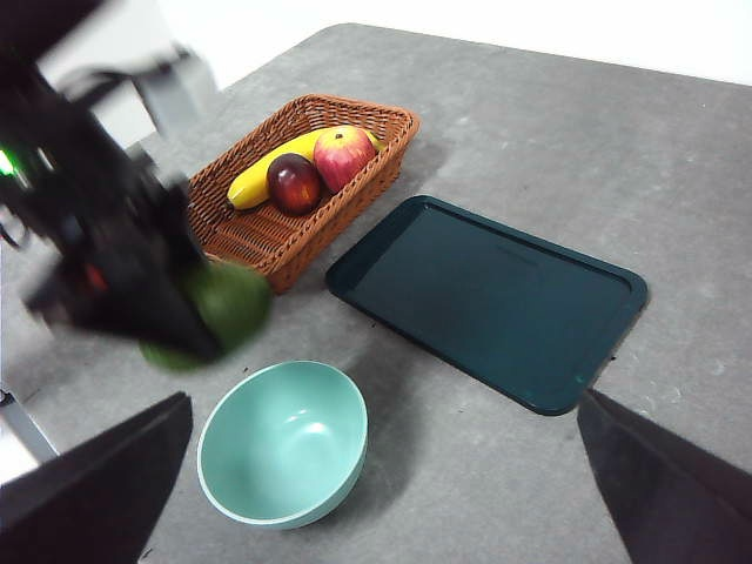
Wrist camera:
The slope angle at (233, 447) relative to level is 65°.
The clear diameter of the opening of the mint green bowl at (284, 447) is 11 centimetres.
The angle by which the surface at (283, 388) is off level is 68°.
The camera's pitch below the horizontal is 46°.
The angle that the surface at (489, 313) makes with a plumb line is 89°.
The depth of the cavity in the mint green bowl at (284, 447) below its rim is 5 centimetres.
